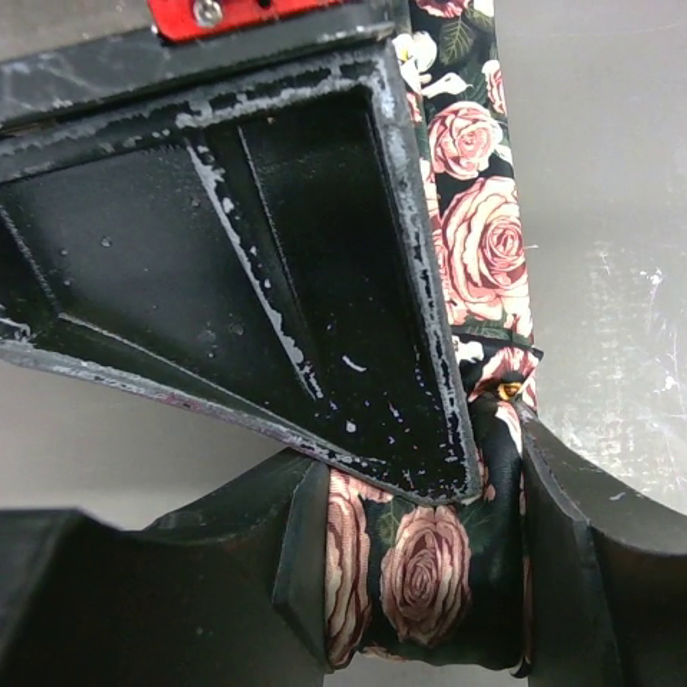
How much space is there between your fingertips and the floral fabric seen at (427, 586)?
54 mm
